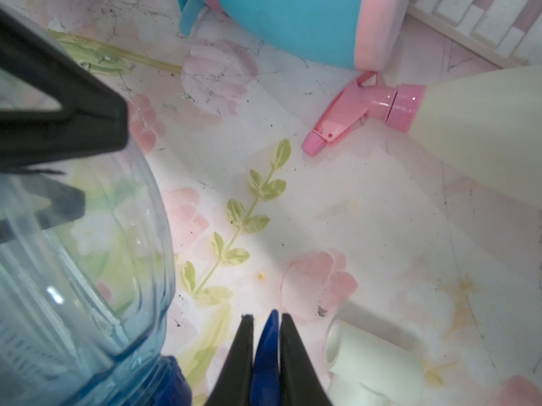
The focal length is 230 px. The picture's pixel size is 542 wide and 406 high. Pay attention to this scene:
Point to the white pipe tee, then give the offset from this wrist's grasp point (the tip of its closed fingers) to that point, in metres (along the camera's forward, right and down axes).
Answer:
(374, 361), offset (0.071, 0.076, 0.057)

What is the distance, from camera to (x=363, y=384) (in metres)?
0.16

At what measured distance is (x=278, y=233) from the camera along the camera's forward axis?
0.670 ft

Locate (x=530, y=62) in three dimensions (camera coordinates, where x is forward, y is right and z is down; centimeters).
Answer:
(16.4, 18.3, -9.2)

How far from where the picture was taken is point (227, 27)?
0.20 metres

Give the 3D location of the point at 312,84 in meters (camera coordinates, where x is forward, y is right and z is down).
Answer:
(0.198, 0.036, -0.097)

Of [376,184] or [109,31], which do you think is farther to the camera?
[109,31]

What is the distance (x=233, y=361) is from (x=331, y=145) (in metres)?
0.16

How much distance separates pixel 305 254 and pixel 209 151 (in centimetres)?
12.4

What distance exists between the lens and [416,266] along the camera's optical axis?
0.19 meters

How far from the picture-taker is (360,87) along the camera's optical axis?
0.18 m

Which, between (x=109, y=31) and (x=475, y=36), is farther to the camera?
(x=109, y=31)

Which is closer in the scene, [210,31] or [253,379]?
[253,379]

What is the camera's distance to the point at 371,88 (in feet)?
0.58

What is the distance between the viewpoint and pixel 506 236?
185 millimetres

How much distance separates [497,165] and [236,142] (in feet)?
0.60

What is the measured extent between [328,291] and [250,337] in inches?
5.37

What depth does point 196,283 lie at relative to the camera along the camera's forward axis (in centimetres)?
21.3

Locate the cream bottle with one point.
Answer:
(504, 140)
